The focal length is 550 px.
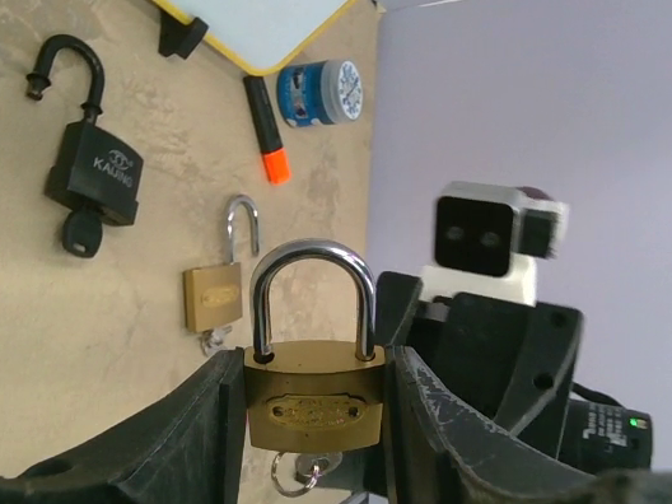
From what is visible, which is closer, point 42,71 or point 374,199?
point 42,71

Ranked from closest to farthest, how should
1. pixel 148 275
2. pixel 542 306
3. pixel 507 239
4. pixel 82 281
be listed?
pixel 542 306
pixel 507 239
pixel 82 281
pixel 148 275

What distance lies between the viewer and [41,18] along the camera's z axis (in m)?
0.328

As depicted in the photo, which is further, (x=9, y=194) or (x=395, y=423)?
(x=9, y=194)

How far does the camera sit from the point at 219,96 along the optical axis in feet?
1.580

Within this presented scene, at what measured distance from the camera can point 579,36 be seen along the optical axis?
740 millimetres

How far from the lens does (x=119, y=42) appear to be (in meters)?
0.381

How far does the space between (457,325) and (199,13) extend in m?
0.300

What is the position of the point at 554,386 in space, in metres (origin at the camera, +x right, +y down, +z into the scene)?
(0.087, 0.053, 0.213)

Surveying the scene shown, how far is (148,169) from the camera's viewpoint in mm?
406

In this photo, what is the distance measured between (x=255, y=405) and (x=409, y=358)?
0.155 ft

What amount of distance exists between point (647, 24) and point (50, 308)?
0.762 meters

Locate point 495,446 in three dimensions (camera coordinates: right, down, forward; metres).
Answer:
(0.022, 0.027, 0.075)

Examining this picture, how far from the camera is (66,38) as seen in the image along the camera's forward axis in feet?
1.102

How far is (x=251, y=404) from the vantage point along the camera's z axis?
0.100 metres

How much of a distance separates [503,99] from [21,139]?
2.093 ft

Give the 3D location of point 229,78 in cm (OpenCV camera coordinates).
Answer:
(-9.5, -15.5, 49.4)

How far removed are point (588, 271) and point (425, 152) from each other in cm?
28.3

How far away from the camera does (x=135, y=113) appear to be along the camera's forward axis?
1.294 feet

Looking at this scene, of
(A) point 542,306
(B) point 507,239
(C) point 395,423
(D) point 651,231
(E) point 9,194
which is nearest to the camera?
(C) point 395,423

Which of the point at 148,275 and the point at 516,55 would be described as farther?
the point at 516,55

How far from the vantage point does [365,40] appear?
2.584ft

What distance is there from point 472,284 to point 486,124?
557 mm
